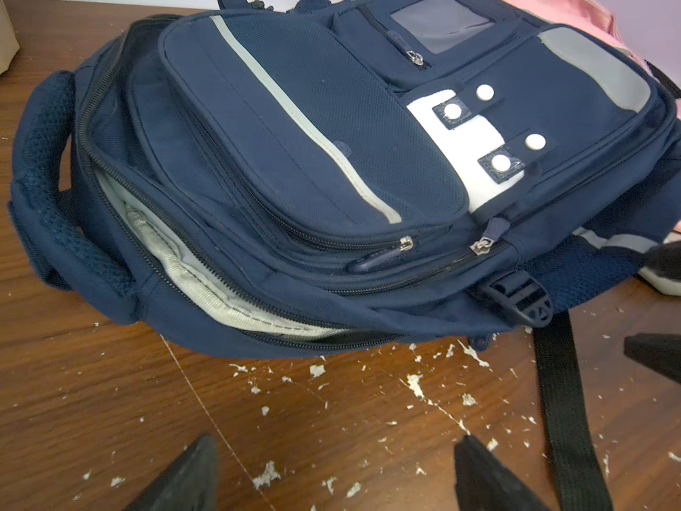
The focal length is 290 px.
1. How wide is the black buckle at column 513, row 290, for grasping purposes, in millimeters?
28 mm.
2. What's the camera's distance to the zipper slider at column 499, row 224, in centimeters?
16.5 cm.
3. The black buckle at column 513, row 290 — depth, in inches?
6.8 in.
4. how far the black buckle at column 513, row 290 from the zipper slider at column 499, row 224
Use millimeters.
39 mm.
